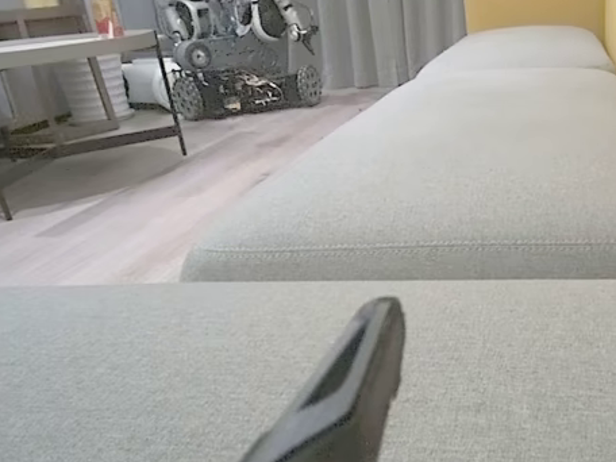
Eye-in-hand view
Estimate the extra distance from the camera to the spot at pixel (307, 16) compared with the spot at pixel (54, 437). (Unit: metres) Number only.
3.291
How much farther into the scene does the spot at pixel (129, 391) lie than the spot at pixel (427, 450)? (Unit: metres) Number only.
0.110
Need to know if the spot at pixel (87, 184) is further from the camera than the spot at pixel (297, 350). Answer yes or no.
Yes
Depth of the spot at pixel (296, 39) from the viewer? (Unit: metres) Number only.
3.552
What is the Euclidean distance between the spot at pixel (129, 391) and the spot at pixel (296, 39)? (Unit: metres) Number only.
3.314
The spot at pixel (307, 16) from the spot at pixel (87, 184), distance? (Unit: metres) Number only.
1.619
